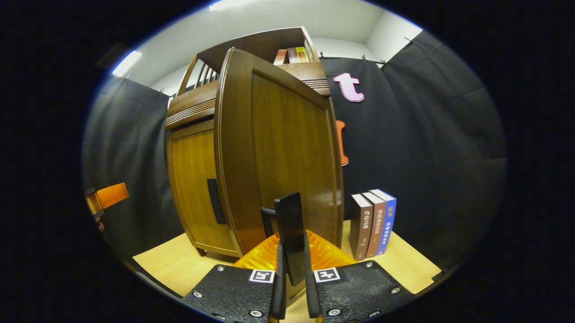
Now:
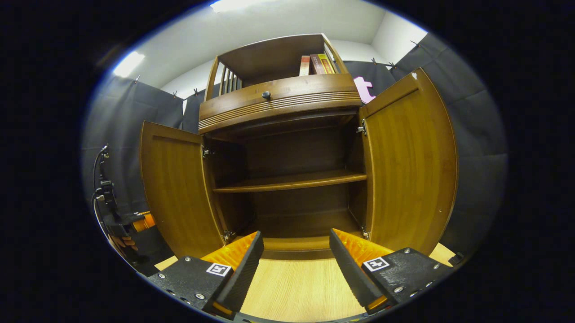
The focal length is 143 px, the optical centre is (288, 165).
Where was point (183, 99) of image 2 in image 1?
[169, 96]
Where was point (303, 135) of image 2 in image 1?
hidden
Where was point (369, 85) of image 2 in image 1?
[356, 82]
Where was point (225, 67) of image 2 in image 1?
[204, 64]
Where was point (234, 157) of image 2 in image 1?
hidden
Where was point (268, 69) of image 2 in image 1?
hidden
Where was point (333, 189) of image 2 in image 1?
hidden
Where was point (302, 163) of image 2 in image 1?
hidden
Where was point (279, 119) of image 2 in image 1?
hidden
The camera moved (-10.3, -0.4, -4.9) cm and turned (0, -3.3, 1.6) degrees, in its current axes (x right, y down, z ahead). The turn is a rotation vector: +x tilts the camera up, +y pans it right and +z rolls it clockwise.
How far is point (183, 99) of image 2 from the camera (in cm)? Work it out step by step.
Match in image 1: (169, 96)
Lens distortion: too large to triangulate
Estimated depth ≈ 107.6 cm
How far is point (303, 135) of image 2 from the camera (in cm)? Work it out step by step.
Match in image 1: hidden, so can't triangulate
Estimated depth ≈ 79.3 cm
